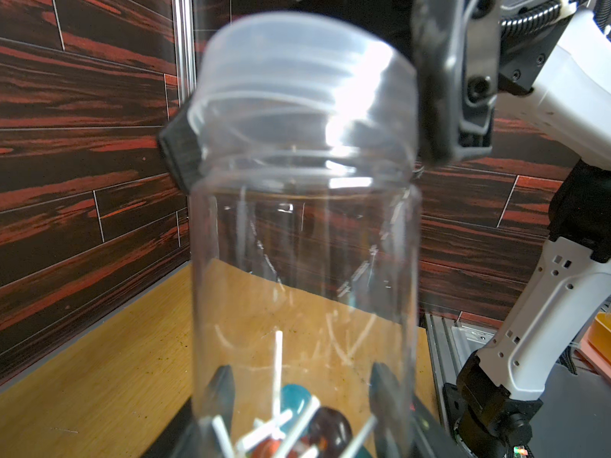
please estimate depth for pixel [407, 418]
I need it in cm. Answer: 6.4 cm
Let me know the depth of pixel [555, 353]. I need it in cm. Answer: 30.0 cm
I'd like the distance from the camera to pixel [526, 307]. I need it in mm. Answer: 311 mm
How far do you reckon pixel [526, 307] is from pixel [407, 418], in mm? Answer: 343 mm
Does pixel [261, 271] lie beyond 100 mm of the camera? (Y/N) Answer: N
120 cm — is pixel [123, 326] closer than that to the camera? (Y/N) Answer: Y
